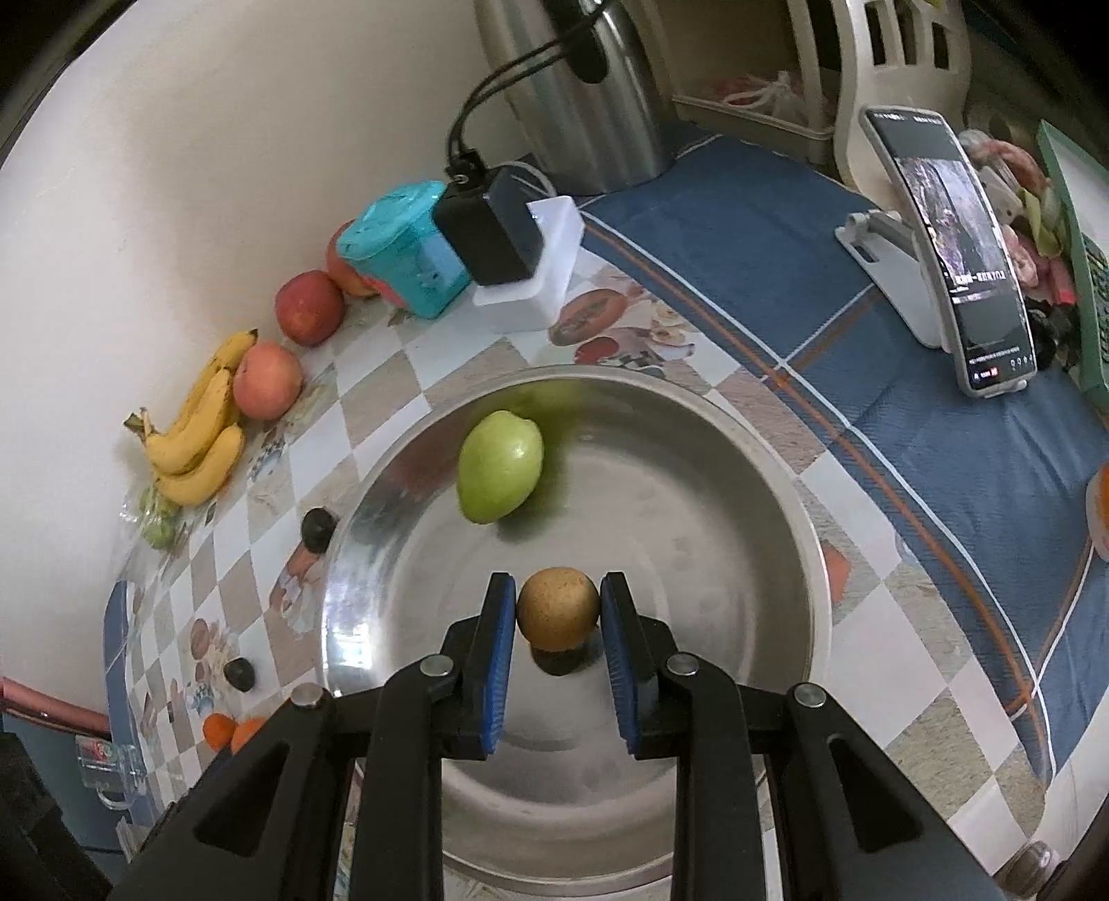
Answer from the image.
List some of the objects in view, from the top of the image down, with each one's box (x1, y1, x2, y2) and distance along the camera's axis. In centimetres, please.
1. black power adapter: [432, 150, 543, 286]; 19.1 cm
2. turquoise plastic container: [336, 181, 471, 319]; 24.0 cm
3. yellow banana: [166, 329, 258, 436]; 32.5 cm
4. metal round tray: [322, 366, 831, 895]; 19.2 cm
5. green fruit: [457, 410, 543, 524]; 18.8 cm
6. yellow banana: [155, 425, 245, 507]; 33.1 cm

